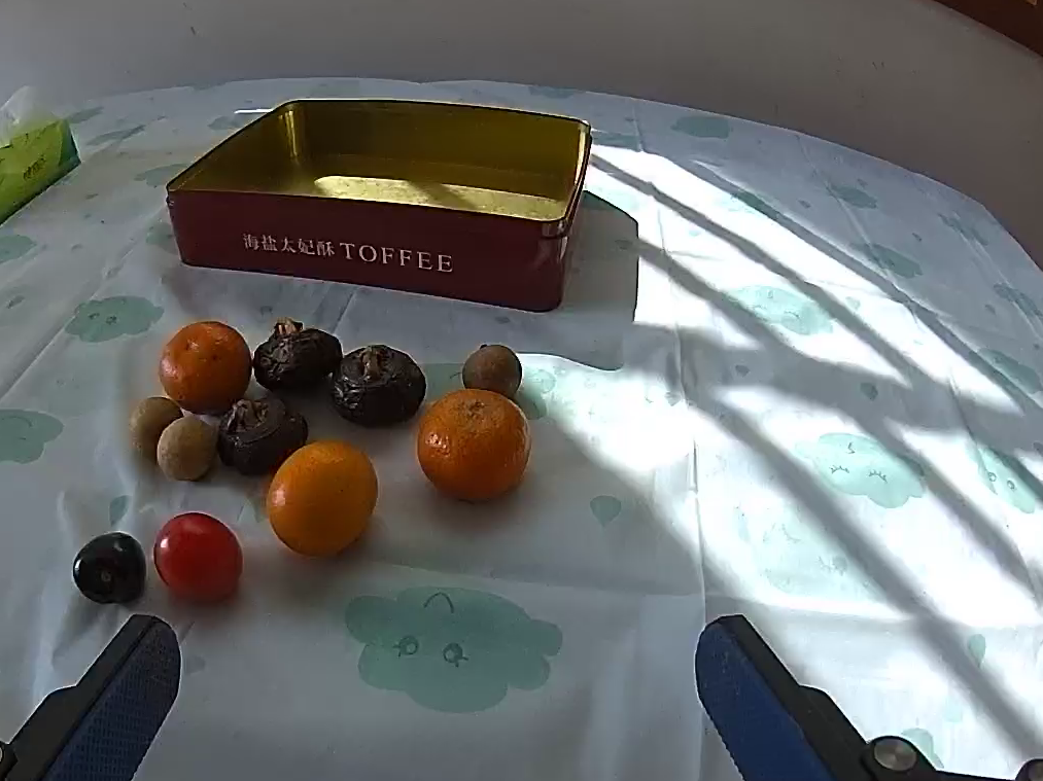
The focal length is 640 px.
Input: Could the robot's hand less easily wrap fully around the red cherry tomato at (x=198, y=556) than around the green tissue pack at (x=27, y=146)?
Output: no
Input: If a plate must go to the right of both the green tissue pack at (x=27, y=146) and the small orange at (x=473, y=434) in the image, which one must it go beside, the small orange at (x=473, y=434) or the green tissue pack at (x=27, y=146)?
Output: the small orange
Input: In a mirror-image copy of this photo, is the small orange at (x=473, y=434) to the right or left of the red cherry tomato at (x=198, y=556)?
Output: left
Input: To set a block down between the larger orange at (x=324, y=490) and the green tissue pack at (x=27, y=146) in the image, which side of the larger orange at (x=324, y=490) should it go on, right or left?
Output: left
